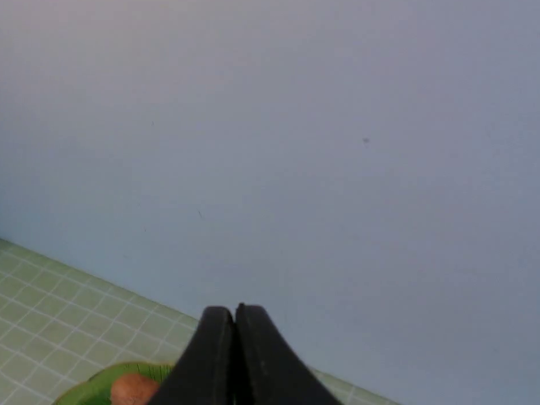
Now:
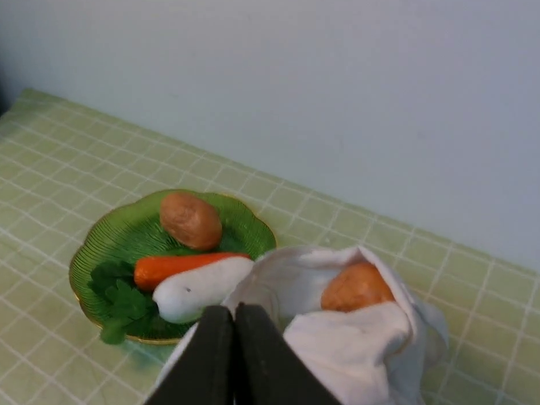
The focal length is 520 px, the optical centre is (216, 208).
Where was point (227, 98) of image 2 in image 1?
[175, 273]
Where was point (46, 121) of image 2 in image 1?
out of view
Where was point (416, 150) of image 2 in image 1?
[351, 339]
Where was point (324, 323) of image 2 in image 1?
out of view
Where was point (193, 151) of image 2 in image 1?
[143, 305]
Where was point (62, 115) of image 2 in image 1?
[8, 262]
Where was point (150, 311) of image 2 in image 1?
out of view
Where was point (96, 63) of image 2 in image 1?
[44, 226]
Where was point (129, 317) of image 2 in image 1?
out of view
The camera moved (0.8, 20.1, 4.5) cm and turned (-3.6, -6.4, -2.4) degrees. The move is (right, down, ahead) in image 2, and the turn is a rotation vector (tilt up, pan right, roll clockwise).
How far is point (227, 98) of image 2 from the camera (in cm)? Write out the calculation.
Match in image 1: (175, 273)
Lens distortion: small
Corrected for the turn = (175, 273) rotated by (3.6, 6.4, 2.4) degrees = (231, 239)
Disparity in y = 239 - 98 = 141 px
Pixels from centre = 239 - 208 = 31 px
Depth = (focal length * move down - pixels from centre * move ahead) / disparity = (520 * 20.1 - 31 * 4.5) / 141 = (10452 - 139.5) / 141 = 10312.5 / 141 = 73.1 cm
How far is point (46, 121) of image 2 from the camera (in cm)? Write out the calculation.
Match in image 1: out of view, so can't triangulate
Depth: about 98.4 cm
